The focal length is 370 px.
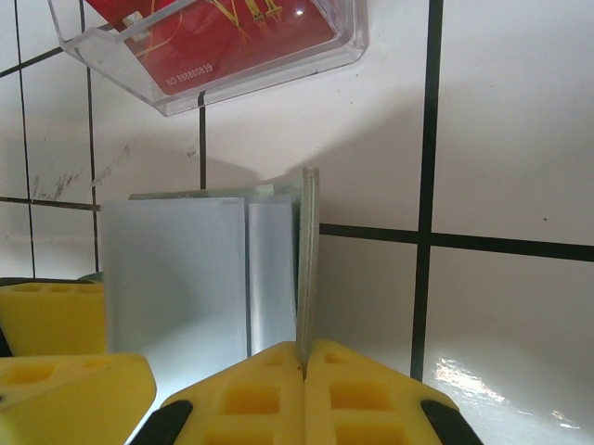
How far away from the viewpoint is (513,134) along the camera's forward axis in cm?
9.6

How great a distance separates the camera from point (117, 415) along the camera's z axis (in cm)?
9.6

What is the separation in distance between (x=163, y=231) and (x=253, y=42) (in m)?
0.077

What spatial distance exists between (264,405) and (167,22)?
0.123 meters

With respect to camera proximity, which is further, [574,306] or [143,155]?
[143,155]

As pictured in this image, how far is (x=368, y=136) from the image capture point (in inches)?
4.67

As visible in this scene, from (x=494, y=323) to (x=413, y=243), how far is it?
0.103ft

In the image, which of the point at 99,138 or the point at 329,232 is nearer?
the point at 329,232

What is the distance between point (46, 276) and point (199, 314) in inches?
7.87

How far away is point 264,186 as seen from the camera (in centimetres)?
14.5

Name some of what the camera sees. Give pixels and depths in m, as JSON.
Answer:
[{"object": "red card", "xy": [223, 32], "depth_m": 0.124}]

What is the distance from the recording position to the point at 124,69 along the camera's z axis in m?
0.147

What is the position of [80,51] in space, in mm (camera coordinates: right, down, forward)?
(-80, -65, 134)

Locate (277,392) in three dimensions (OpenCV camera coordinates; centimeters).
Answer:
(-0.4, 3.1, 6.8)

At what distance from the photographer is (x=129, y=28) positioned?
0.123 meters

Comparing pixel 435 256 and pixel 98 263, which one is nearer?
pixel 435 256

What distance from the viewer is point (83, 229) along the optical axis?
0.765 ft

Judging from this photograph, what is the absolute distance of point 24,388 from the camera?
0.083 metres
